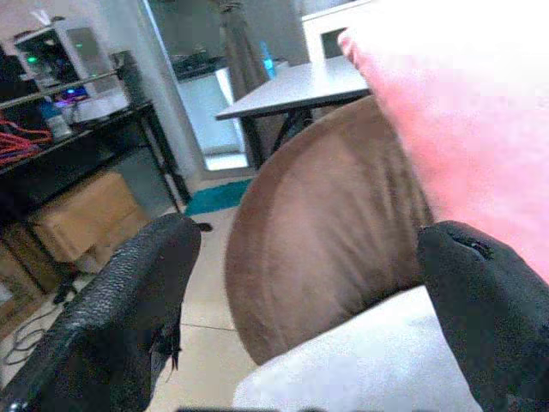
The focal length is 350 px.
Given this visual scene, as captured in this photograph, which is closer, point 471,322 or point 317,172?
point 471,322

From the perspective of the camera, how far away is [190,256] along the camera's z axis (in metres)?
0.10

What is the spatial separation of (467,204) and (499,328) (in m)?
0.23

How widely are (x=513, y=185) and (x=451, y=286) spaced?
8.32 inches

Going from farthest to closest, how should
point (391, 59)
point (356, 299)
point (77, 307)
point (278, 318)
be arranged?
1. point (356, 299)
2. point (278, 318)
3. point (391, 59)
4. point (77, 307)

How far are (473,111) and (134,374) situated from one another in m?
0.28

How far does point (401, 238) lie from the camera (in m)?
0.66

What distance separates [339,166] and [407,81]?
0.35 m

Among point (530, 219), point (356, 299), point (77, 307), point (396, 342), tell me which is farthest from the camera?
point (356, 299)

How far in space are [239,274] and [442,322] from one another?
18.44 inches

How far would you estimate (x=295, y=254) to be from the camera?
1.854 feet

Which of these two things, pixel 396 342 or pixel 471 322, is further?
pixel 396 342

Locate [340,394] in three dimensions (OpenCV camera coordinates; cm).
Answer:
(6.8, 20.7, 38.6)

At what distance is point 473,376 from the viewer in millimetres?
80

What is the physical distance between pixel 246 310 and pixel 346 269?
20.0 centimetres

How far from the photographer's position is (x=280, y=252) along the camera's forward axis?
1.815 feet

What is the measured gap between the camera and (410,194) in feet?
2.12

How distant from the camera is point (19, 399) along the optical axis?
0.192 ft

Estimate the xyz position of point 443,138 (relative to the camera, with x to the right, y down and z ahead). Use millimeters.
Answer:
(130, -54, 278)

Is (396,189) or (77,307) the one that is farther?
(396,189)

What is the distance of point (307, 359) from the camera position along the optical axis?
449 mm

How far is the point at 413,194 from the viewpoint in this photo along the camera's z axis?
0.65 meters

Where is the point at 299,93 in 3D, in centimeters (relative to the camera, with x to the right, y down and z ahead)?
(5.5, -30.4, 93.9)
